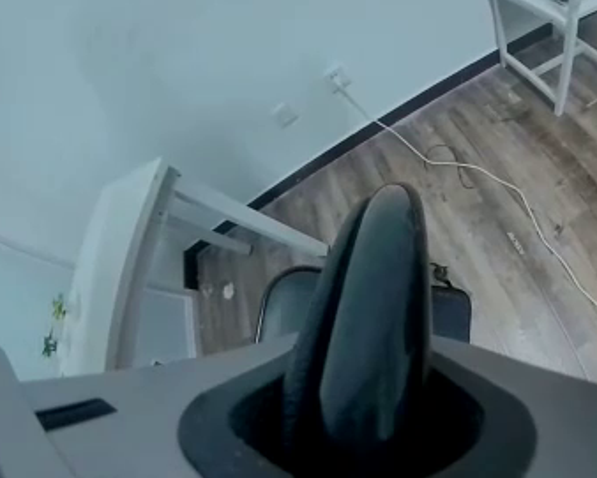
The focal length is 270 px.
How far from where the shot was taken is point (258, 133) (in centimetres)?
108.0

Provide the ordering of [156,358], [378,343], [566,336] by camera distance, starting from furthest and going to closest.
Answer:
[156,358], [566,336], [378,343]

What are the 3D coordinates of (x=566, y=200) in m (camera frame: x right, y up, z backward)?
(0.876, 0.099, -0.597)

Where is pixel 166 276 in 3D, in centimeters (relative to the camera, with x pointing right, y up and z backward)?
(-78.6, -23.0, -160.4)

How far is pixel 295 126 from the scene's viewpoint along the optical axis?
1074mm

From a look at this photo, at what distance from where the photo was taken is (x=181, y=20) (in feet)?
2.12

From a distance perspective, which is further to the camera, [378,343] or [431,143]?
[431,143]

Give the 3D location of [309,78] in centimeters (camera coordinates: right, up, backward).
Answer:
(1.9, 59.3, -88.8)

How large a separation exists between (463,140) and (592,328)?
0.84 m

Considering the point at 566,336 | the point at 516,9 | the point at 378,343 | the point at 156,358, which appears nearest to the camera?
the point at 378,343

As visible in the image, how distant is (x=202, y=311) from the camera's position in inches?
63.33

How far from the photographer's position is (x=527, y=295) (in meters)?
0.64

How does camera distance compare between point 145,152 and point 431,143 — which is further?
point 145,152

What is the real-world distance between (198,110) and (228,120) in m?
0.12

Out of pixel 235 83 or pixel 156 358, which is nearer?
pixel 235 83

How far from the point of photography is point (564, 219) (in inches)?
23.39

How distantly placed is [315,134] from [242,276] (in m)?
0.82

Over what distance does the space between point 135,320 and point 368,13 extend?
3.563 ft

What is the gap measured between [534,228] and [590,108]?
58.5 cm

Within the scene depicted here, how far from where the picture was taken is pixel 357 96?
3.185ft

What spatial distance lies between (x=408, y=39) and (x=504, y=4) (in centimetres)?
45.3

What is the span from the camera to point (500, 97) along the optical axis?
80.4 centimetres

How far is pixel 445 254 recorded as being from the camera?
842mm
